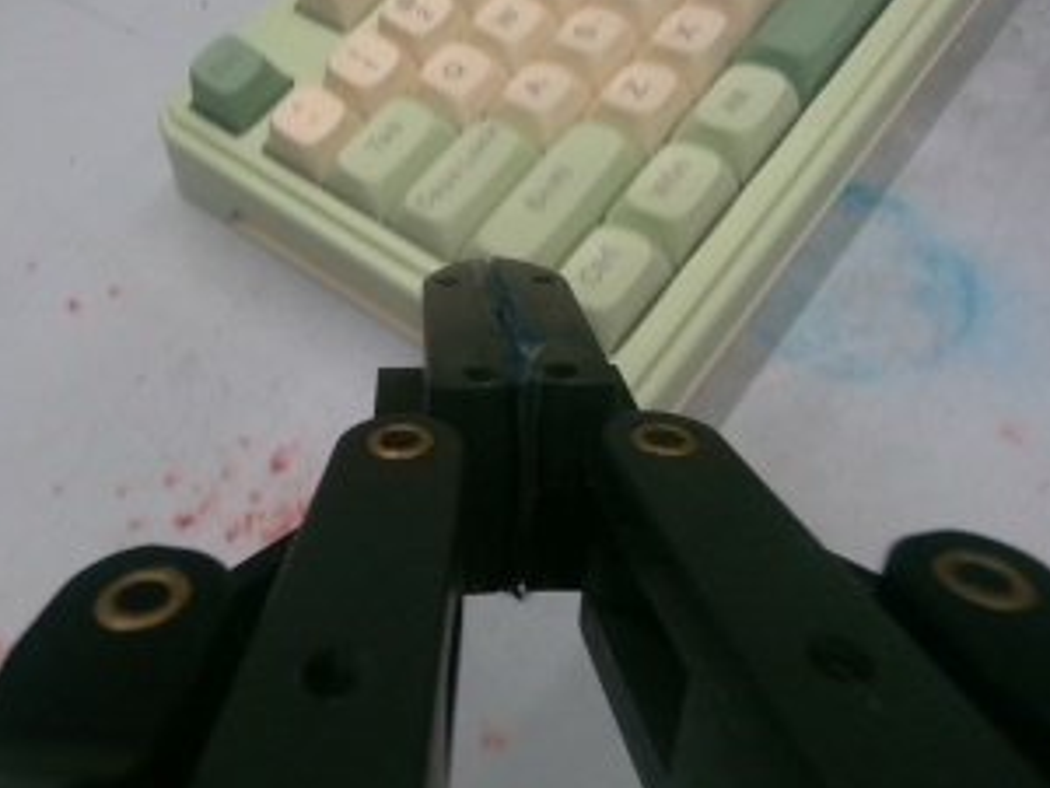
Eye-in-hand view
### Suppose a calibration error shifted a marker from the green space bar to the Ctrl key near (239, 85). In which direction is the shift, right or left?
left

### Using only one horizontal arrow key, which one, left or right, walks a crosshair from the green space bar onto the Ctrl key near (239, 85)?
left

